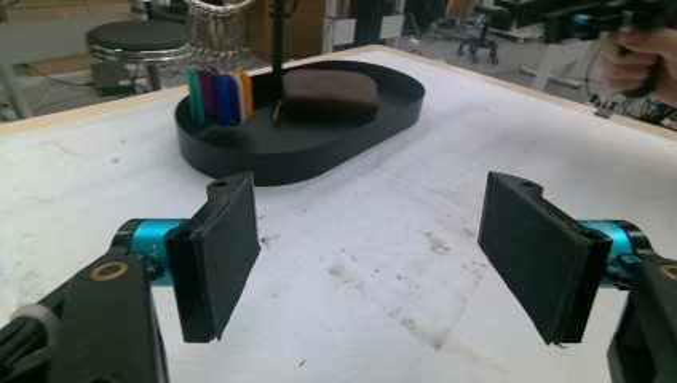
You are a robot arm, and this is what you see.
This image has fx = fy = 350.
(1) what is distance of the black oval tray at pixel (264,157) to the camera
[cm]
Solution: It's roughly 25.6 centimeters from the lens.
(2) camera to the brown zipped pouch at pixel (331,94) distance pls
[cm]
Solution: 37.0 centimeters or so.
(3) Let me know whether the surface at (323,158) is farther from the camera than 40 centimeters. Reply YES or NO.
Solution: NO
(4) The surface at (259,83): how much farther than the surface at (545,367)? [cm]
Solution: 21.1 centimeters more distance.
